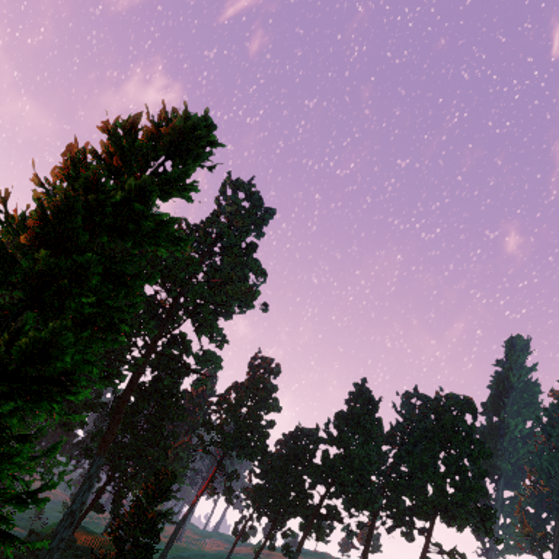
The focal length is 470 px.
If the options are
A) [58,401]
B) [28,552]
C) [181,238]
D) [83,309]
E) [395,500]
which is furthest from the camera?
[395,500]

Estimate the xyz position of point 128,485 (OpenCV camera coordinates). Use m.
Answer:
(-17.90, 24.43, 52.30)

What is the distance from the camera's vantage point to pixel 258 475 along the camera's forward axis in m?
66.7

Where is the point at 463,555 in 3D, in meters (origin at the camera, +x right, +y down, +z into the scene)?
(22.47, 34.38, 58.81)

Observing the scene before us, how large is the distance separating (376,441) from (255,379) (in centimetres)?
1751

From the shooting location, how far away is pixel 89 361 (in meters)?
13.1

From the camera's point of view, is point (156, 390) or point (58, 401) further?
point (156, 390)

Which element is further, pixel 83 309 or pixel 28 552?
pixel 28 552

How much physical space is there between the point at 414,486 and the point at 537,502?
36.6 metres

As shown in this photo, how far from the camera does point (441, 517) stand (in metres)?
53.7

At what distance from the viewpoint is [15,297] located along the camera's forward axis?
2045 inches

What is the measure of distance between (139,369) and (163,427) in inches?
382

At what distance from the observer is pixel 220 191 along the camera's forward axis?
60.7m

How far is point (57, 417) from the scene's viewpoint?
10247 millimetres

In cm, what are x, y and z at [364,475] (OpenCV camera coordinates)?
(983, 2343, 5557)

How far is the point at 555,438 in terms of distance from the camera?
273 ft

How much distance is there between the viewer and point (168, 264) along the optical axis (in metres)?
51.1

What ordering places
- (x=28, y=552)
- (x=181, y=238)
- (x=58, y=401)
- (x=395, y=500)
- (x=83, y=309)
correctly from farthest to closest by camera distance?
(x=395, y=500), (x=28, y=552), (x=181, y=238), (x=83, y=309), (x=58, y=401)

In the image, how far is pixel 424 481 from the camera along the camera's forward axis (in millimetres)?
64076

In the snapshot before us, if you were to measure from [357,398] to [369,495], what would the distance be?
12075 mm

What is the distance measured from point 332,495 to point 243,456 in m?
12.1

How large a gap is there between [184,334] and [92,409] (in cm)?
1490

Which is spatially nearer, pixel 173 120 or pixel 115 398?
pixel 173 120
